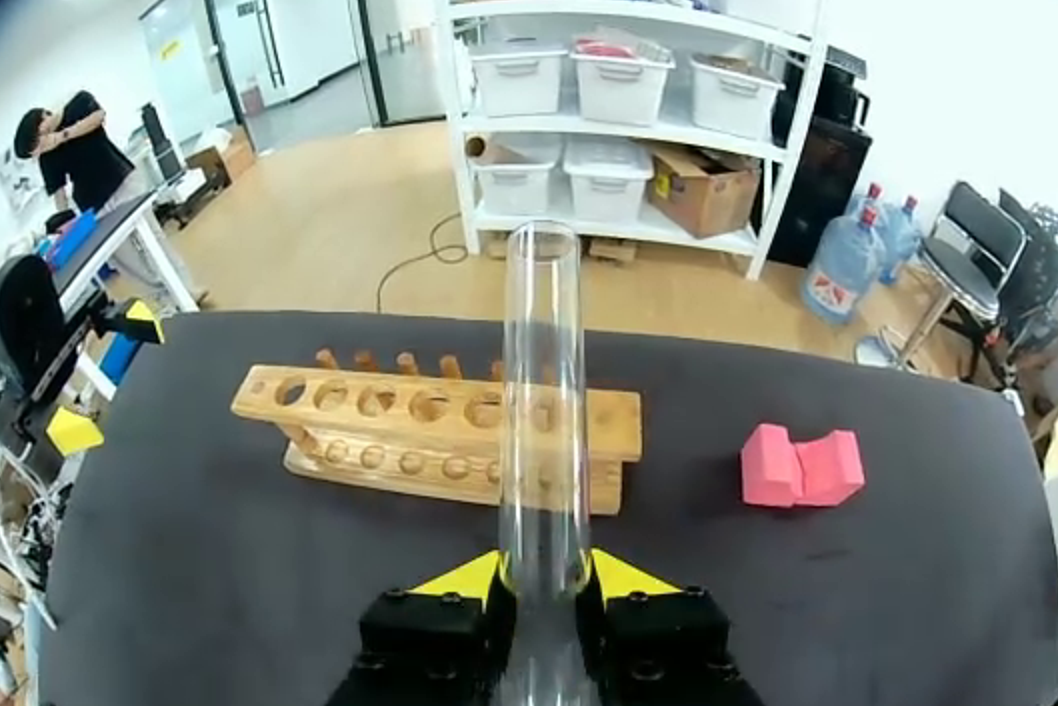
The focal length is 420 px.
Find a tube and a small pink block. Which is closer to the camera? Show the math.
Tube: at (547, 695), depth: about 8.6 cm
Small pink block: at (831, 465), depth: about 24.3 cm
Comparison: 8.6 < 24.3
Closer to the camera: tube
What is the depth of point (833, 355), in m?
1.337
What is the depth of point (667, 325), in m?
1.408
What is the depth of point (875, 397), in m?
0.315
